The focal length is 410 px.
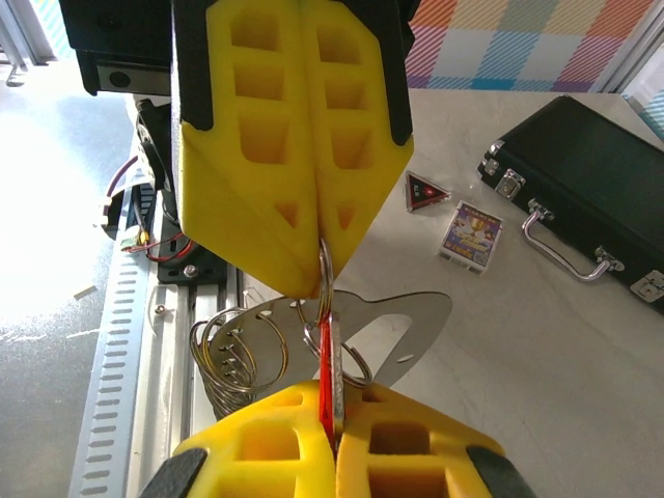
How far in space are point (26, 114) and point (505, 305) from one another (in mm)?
653

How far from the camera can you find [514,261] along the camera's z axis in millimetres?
493

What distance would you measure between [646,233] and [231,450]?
21.48 inches

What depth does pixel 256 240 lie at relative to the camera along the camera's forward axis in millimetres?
81

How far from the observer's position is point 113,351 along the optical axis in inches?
14.83

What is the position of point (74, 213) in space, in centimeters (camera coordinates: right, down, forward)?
(-28.6, -4.2, 45.7)

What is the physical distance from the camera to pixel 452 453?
0.061 metres

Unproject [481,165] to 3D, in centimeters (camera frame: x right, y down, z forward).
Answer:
(20.8, -11.4, 54.6)

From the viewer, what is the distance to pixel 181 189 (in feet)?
0.278

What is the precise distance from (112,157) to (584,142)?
0.618 m

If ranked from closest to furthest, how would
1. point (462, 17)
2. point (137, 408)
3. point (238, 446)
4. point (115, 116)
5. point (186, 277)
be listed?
1. point (238, 446)
2. point (137, 408)
3. point (186, 277)
4. point (115, 116)
5. point (462, 17)

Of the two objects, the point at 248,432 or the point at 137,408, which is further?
the point at 137,408

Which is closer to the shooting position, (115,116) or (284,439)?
(284,439)

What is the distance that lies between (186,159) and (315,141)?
2.6 centimetres

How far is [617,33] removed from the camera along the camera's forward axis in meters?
0.722

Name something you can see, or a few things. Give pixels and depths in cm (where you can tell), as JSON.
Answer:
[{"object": "red key", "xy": [328, 376], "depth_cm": 7.8}, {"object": "keyring", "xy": [325, 278]}, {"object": "card", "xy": [470, 230], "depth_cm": 49.0}]

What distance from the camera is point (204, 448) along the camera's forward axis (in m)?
0.064

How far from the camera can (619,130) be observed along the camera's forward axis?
1.865ft
